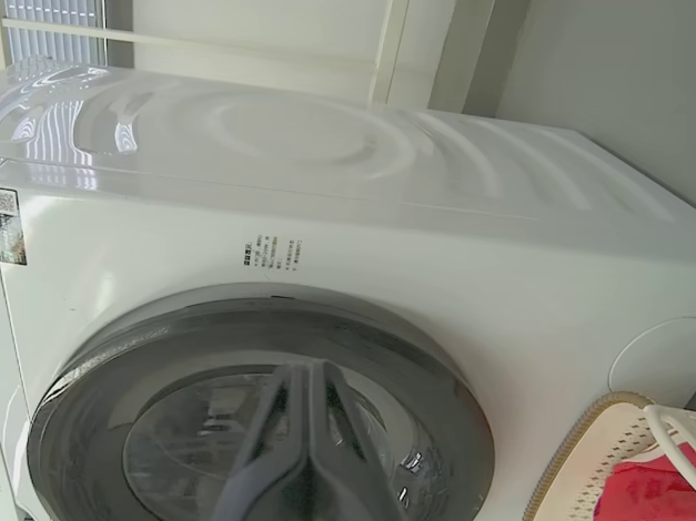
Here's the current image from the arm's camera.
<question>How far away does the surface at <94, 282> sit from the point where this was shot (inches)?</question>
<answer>~18.2 inches.</answer>
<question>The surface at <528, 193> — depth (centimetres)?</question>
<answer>~59.2 centimetres.</answer>
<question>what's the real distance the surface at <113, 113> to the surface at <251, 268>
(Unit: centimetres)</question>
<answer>~28.0 centimetres.</answer>
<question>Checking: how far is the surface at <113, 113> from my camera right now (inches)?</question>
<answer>~23.8 inches.</answer>
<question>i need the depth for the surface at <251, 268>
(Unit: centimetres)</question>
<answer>~46.9 centimetres.</answer>
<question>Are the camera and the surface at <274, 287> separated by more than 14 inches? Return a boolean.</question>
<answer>True</answer>
